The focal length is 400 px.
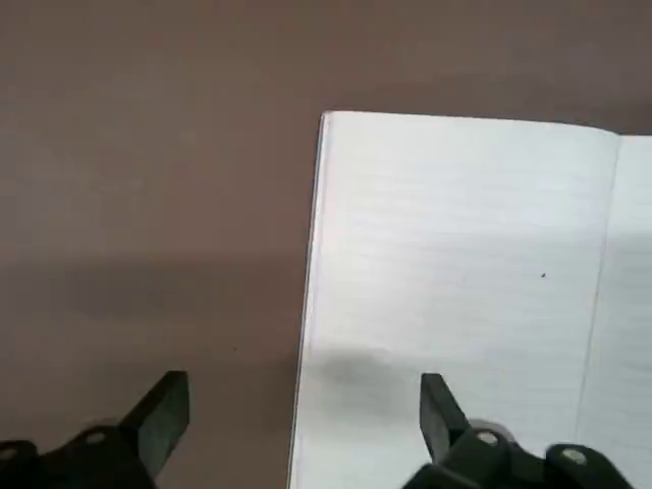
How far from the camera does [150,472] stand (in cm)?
11.0

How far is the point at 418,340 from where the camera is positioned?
0.208m

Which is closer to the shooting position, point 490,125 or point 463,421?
point 463,421

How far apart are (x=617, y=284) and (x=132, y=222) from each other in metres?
0.257

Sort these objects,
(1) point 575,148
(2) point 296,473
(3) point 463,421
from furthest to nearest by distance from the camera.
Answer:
(2) point 296,473 > (1) point 575,148 > (3) point 463,421

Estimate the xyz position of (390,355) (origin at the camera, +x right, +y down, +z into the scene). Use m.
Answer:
(0.033, 0.056, 0.210)

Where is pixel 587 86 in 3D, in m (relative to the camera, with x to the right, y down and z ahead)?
(0.131, -0.083, 0.198)

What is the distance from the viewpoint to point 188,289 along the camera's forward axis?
0.219 meters

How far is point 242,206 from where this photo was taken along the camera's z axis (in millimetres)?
213

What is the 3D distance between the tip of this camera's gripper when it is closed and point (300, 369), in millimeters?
63

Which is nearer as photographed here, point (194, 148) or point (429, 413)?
point (429, 413)

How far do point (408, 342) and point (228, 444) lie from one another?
11.8cm

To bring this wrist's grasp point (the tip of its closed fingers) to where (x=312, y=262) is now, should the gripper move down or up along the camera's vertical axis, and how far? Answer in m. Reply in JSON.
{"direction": "up", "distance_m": 0.044}

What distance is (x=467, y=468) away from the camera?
0.083m

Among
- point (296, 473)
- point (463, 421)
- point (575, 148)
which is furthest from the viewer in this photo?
point (296, 473)

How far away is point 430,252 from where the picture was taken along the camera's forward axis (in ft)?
0.671

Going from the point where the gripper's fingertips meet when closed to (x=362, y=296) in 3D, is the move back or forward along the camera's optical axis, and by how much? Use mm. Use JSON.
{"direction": "forward", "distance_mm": 53}

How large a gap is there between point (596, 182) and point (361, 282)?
12.7 cm

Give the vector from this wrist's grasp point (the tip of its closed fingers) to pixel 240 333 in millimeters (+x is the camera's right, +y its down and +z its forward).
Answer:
(-40, -4, 63)

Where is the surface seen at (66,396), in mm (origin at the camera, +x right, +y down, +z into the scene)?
(-152, 85, 228)

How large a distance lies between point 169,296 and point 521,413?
20.0 cm

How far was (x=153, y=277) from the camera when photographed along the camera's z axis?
0.219m

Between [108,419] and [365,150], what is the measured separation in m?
0.210

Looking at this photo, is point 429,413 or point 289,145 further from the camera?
point 289,145

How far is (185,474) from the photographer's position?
8.93 inches

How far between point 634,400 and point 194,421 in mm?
236

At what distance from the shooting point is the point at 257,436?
223 millimetres
